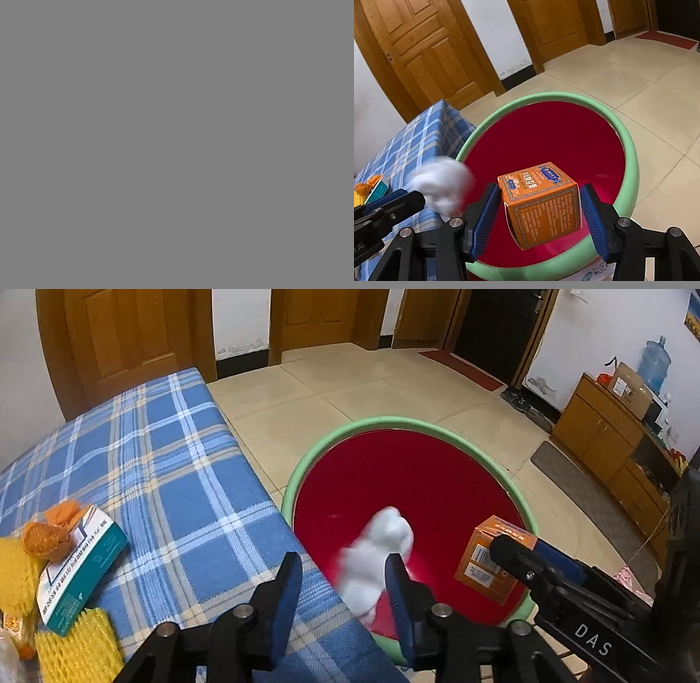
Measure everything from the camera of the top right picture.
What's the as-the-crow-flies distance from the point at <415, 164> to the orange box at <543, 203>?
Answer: Around 243 millimeters.
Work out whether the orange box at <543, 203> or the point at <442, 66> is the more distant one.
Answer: the point at <442, 66>
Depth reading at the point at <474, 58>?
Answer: Roughly 1598 millimeters.
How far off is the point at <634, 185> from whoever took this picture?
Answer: About 121 millimeters.
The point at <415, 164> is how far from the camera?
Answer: About 253 millimeters.
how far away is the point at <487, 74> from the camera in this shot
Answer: It's 1544 millimeters away.
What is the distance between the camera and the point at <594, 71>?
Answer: About 1392 millimeters.
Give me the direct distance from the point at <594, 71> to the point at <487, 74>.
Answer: ~945 millimeters
